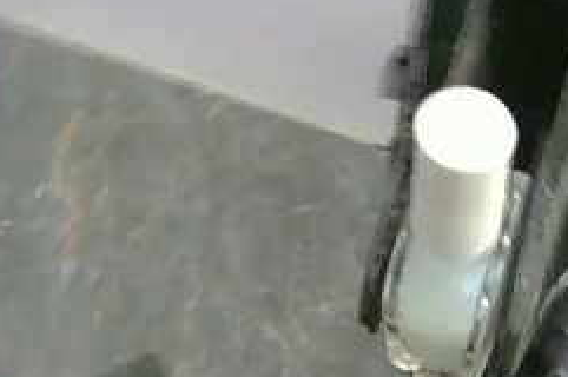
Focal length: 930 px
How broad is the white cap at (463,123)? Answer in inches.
0.6
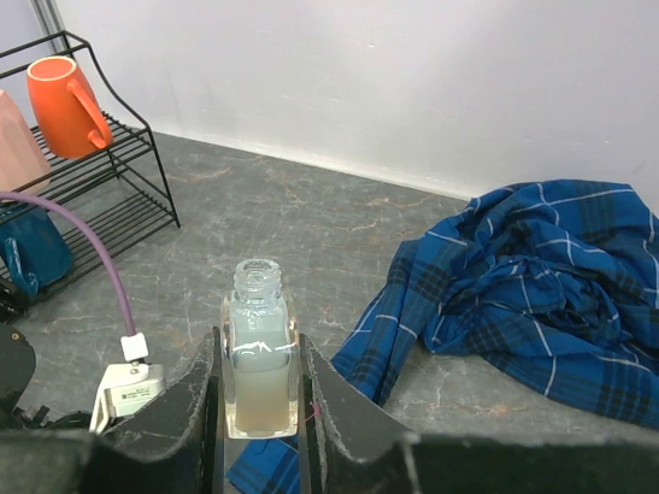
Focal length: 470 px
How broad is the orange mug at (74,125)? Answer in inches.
3.0
